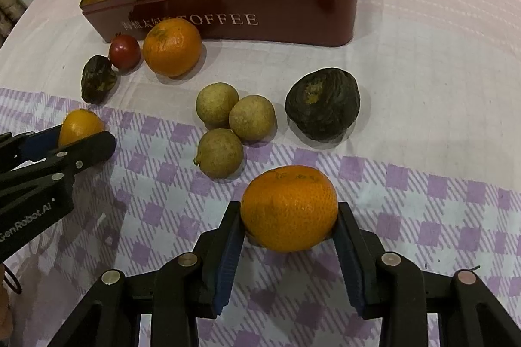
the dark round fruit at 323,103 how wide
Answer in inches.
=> 1.5 inches
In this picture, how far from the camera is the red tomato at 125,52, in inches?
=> 6.6 inches
